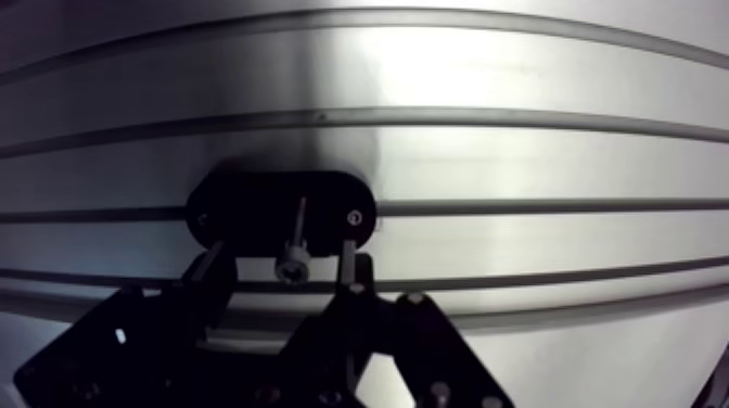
<question>Depth to pixel (632, 305), please. [cm] Round it. Digits only.</question>
<answer>25</answer>
<question>Now find how far pixel (632, 305) is from pixel (149, 73). [cm] Round it. Digits only.</question>
<answer>34</answer>
<question>Work out how far pixel (111, 174) is from the camera's viewpoint. [cm] Round it. Digits only.</question>
<answer>21</answer>
